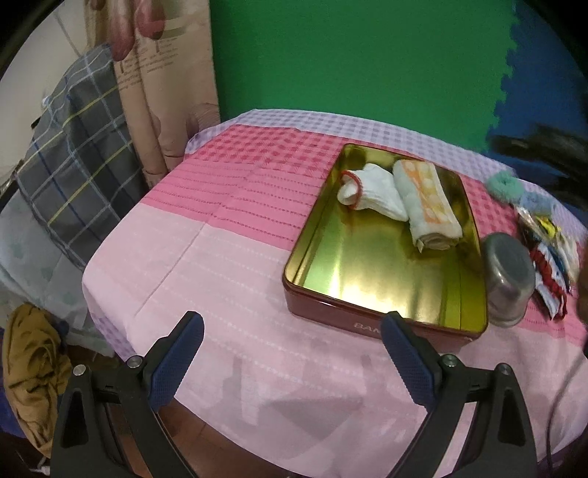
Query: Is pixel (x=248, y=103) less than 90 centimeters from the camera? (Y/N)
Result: Y
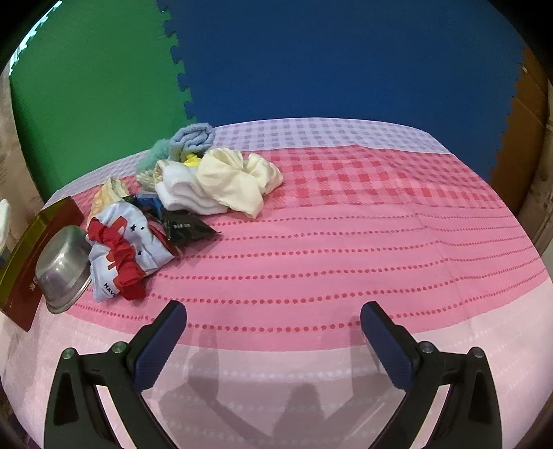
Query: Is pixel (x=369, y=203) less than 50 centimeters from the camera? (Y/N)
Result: Y
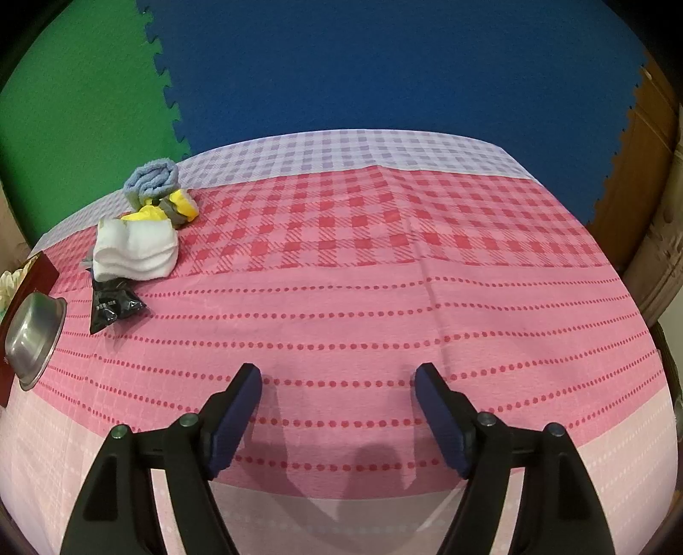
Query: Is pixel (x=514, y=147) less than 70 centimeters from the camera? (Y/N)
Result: Y
